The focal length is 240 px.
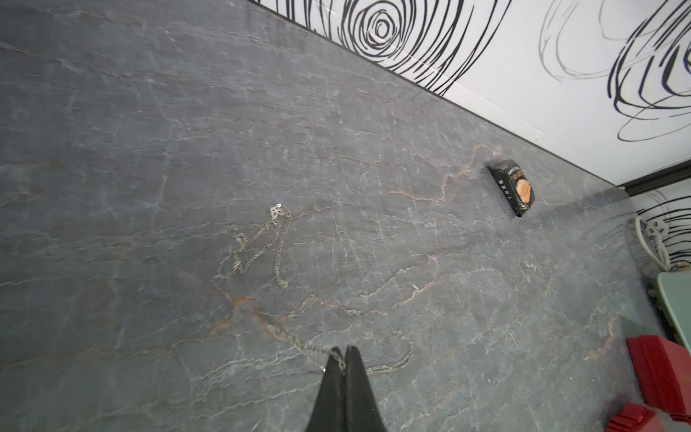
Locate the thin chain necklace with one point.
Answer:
[298,346]

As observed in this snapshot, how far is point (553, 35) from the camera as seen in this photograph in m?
0.329

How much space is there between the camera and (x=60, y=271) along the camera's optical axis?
13.0 centimetres

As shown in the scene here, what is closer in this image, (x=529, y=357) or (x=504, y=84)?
(x=529, y=357)

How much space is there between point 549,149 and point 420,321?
0.506 meters

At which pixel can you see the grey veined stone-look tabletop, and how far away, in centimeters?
(149, 131), 17.2 centimeters

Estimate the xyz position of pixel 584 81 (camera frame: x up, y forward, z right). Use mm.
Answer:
(203, 382, 382)

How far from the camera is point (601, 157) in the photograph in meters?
0.521

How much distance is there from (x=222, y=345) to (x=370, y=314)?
108 mm

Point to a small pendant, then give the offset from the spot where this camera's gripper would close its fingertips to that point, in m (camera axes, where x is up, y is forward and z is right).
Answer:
(276, 212), offset (0.054, 0.096, -0.053)

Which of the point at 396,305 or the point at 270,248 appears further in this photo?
the point at 396,305

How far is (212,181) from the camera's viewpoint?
18.0 cm

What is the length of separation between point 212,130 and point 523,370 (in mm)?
364

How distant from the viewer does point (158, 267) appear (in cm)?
14.9

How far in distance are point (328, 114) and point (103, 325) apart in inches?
8.97

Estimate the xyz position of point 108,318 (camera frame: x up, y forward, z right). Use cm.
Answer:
(-5.1, 13.1, -12.8)

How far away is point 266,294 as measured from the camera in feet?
0.555

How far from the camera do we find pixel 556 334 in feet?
0.958

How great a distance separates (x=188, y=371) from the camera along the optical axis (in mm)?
138

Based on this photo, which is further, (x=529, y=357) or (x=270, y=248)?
(x=529, y=357)
